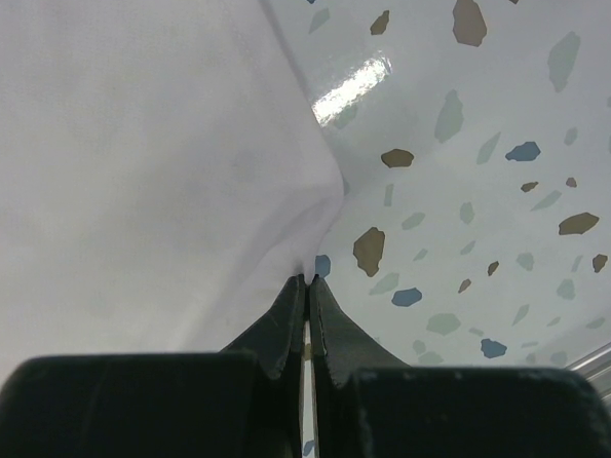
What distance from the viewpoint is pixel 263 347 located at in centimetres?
8.2

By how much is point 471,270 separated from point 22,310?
0.699ft

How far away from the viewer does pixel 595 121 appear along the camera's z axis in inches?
6.86

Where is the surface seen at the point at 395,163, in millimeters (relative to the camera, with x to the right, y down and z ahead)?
(38, -27, 171)

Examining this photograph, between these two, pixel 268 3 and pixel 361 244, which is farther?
pixel 361 244

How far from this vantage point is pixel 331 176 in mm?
169

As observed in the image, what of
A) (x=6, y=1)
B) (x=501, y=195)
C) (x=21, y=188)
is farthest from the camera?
(x=501, y=195)

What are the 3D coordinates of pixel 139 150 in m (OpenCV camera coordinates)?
(-0.063, -0.030, 0.153)

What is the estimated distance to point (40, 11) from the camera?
0.129 metres

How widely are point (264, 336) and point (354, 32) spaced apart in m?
0.112

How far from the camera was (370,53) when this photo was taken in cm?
14.9

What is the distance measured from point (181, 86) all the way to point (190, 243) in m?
0.065

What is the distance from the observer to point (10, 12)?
128 mm

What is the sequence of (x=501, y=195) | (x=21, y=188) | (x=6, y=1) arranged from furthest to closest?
(x=501, y=195), (x=21, y=188), (x=6, y=1)

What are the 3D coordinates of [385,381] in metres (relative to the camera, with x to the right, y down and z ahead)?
(0.006, 0.012, 0.032)

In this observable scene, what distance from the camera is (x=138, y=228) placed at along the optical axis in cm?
16.8

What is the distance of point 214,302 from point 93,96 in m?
0.099

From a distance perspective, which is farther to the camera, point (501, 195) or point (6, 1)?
point (501, 195)

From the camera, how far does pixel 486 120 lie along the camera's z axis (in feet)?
0.548

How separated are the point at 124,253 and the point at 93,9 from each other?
0.091 m

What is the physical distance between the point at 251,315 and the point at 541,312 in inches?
6.48

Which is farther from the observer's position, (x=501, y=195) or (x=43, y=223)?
(x=501, y=195)

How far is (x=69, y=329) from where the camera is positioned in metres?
0.187
